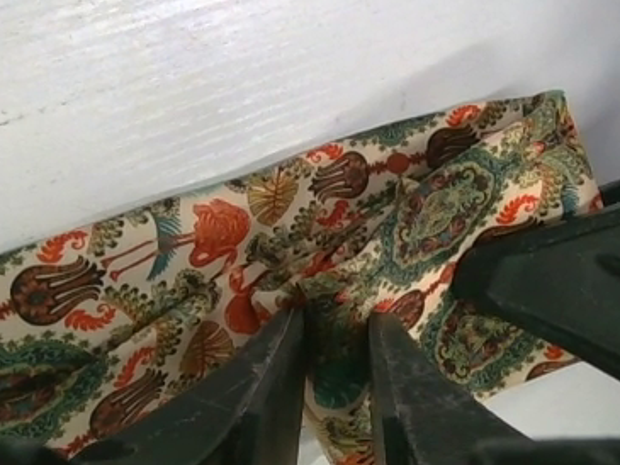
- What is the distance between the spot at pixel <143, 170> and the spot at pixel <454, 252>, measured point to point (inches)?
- About 2.9 inches.
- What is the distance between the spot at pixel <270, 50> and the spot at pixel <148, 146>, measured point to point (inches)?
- About 1.5 inches.
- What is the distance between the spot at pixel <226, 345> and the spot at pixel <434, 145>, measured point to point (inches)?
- About 3.0 inches.
